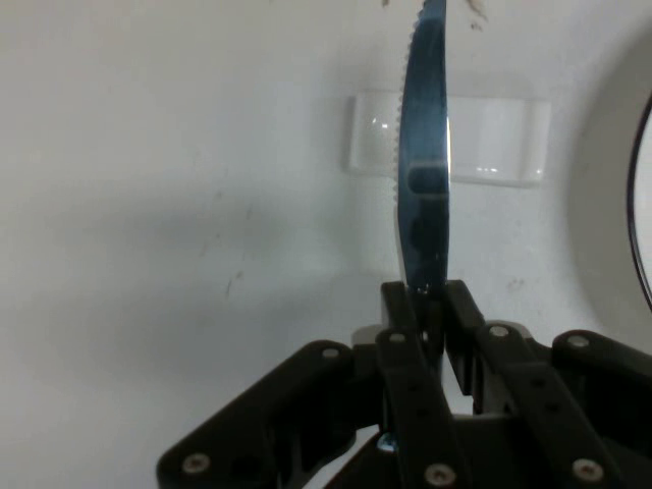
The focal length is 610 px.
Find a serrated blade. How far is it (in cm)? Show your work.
Position in the image: (422, 172)
Endpoints: (398, 147), (448, 147)
Size in pixels = 448 − 398 = 50 px
True size ≈ 1.4 cm
Depth = focal length × true size ÷ size in pixels = 610 × 1.4 ÷ 50 = 17.1 cm
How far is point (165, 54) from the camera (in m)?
0.272
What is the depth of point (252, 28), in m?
0.266
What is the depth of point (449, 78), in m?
0.252
